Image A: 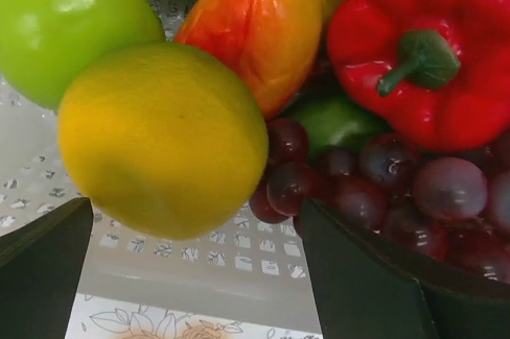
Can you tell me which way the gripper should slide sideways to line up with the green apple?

Left.

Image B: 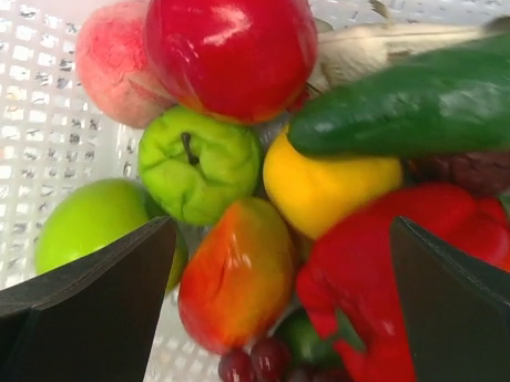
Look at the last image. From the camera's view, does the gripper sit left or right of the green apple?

Right.

